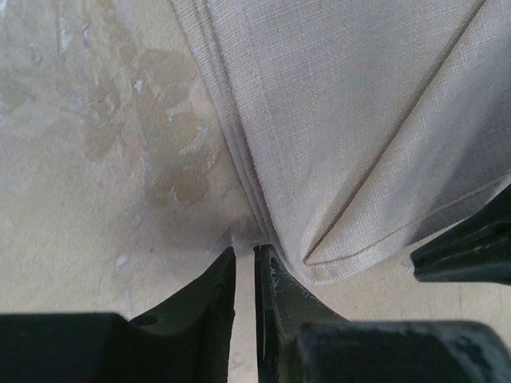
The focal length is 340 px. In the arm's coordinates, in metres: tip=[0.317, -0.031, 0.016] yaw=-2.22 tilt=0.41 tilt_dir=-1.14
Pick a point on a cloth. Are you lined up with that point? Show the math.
Cloth: at (394, 103)
Where the gripper would land: (248, 244)
Gap right in the image ~ 0.058 m
Gap up in the image ~ 0.061 m
Image right, in the arm's axes = (cos(yaw), sin(yaw)) = (cos(-2.22), sin(-2.22)) = (-0.605, -0.797)
Image up, in the arm's axes = (-sin(yaw), cos(yaw)) = (0.797, -0.605)
Move = gap right * image right + gap up * image up = 0.058 * (-0.605, -0.797) + 0.061 * (0.797, -0.605) = (0.014, -0.083) m
New position = tip + move = (0.317, -0.031) + (0.014, -0.083) = (0.331, -0.114) m
Distance to move = sqrt(0.014**2 + (-0.083)**2) = 0.084 m
Lined up (within 0.02 m)? 0.084 >= 0.02, so no
